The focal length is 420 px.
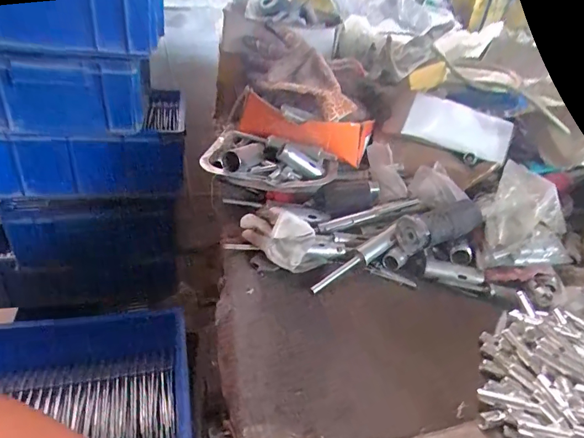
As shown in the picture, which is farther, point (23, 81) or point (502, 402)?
point (23, 81)

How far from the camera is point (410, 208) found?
0.552 meters

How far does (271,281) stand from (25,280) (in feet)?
2.493

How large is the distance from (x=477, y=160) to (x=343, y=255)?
0.879ft

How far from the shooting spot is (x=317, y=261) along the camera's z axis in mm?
484

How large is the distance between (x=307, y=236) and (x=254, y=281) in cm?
7.6

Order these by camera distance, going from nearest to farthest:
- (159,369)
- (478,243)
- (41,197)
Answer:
(478,243) < (159,369) < (41,197)

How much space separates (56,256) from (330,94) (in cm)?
71.6

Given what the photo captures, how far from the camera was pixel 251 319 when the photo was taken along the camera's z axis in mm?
413

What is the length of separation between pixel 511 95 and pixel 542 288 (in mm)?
295

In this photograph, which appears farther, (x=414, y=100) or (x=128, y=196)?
(x=128, y=196)

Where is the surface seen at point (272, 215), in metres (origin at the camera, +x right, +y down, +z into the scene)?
(-0.022, -0.004, 0.480)

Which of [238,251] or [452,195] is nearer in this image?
[238,251]

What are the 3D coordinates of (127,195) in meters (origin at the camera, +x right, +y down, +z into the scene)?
(-0.333, -0.048, 0.849)

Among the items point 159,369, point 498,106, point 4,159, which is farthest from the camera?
point 4,159

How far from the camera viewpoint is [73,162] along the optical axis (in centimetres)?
82.2

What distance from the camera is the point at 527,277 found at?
48.6 centimetres

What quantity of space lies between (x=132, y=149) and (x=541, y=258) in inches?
30.05

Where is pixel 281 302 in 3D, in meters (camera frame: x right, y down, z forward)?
(-0.011, 0.086, 0.431)

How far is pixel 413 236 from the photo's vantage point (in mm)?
503

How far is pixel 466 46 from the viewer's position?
0.798 meters

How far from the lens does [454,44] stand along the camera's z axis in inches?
30.63

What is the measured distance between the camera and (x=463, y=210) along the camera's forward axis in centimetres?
52.8
